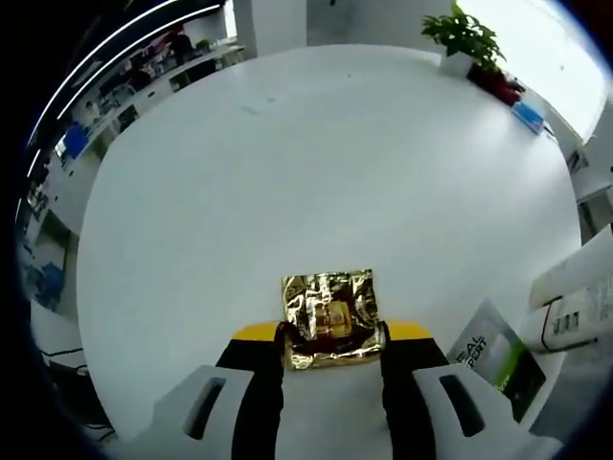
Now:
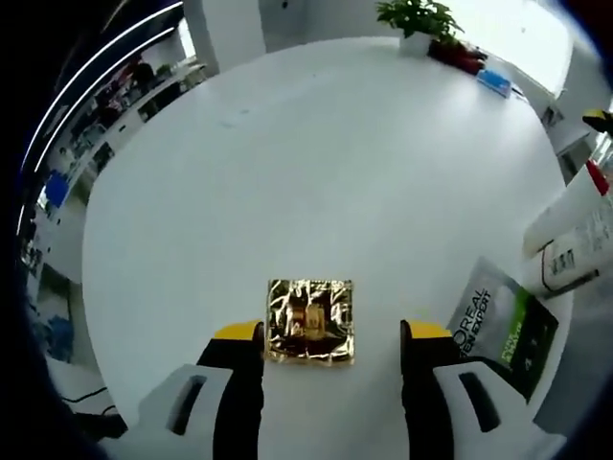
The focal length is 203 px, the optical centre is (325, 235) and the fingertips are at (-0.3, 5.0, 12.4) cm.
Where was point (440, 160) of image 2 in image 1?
[464, 189]
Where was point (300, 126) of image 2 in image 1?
[327, 126]
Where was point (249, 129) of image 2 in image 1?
[274, 119]
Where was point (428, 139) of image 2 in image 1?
[456, 164]
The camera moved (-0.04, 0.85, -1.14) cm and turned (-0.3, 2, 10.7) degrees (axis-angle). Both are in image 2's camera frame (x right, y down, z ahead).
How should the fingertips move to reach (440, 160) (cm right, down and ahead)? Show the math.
Match in image 1: (464, 189)
Lens distortion: too large to triangulate
Estimated depth ≈ 19.7 cm
Right of the camera ≈ 13.4 cm
Down from the camera ≈ -8.7 cm
Offset = (right, down, depth) − fingertips = (13.4, -8.7, 19.7) − (-0.3, 5.0, 12.4) = (13.7, -13.7, 7.3) cm
Between the fingers? no
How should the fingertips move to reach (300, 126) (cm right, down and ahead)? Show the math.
Match in image 1: (327, 126)
Lens distortion: too large to triangulate
Estimated depth ≈ 24.1 cm
Right of the camera ≈ -3.3 cm
Down from the camera ≈ -14.5 cm
Offset = (right, down, depth) − fingertips = (-3.3, -14.5, 24.1) − (-0.3, 5.0, 12.4) = (-3.0, -19.5, 11.7) cm
Between the fingers? no
